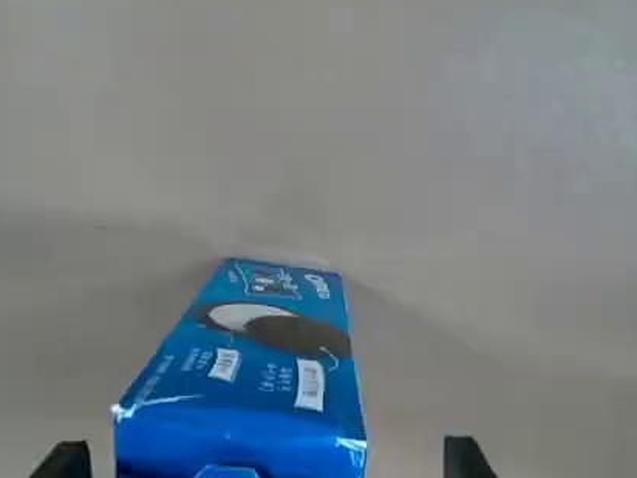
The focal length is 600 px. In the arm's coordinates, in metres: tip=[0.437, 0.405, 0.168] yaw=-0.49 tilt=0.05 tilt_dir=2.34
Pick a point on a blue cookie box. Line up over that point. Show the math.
Blue cookie box: at (249, 401)
Going straight down, the gripper lands at: (273, 443)
Gap right in the image ≈ -0.004 m
Gap up in the image ≈ 0.015 m
Image right, in the arm's axes = (cos(yaw), sin(yaw)) = (cos(-0.49), sin(-0.49)) = (0.882, -0.471)
Image up, in the arm's axes = (-sin(yaw), cos(yaw)) = (0.471, 0.882)
Move = gap right * image right + gap up * image up = -0.004 * (0.882, -0.471) + 0.015 * (0.471, 0.882) = (0.004, 0.015) m
Goal = tip + move = (0.437, 0.405) + (0.004, 0.015) = (0.441, 0.420) m
Distance to move = sqrt(0.004^2 + 0.015^2) = 0.016 m
Lined up before the move (within 0.02 m)? 0.016 < 0.02, so yes
